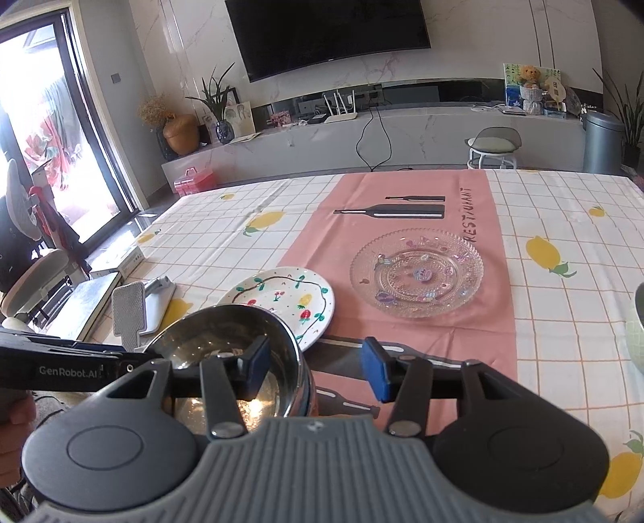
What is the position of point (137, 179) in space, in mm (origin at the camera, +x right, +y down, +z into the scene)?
(-1582, -805, 2220)

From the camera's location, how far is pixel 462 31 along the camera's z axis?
45.48 inches

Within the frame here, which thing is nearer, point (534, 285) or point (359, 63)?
point (534, 285)

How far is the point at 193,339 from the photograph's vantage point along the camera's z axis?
0.17 metres

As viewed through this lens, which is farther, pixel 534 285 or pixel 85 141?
pixel 85 141

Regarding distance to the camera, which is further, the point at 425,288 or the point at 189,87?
the point at 189,87

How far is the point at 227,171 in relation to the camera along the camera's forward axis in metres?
2.07

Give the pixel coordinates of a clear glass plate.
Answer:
(417, 272)

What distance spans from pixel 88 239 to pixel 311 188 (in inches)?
94.96

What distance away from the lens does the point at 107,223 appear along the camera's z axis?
2.15 metres

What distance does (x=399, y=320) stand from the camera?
28.2cm

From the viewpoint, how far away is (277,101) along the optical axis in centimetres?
186.8

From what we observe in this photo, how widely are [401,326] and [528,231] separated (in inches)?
9.38

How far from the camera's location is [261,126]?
6.607ft

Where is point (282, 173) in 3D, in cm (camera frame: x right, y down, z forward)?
(-23.3, -65.1, 194.2)

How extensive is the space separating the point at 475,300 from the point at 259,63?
2.02 m

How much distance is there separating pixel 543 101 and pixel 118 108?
3108 mm

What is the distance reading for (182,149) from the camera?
2.14m
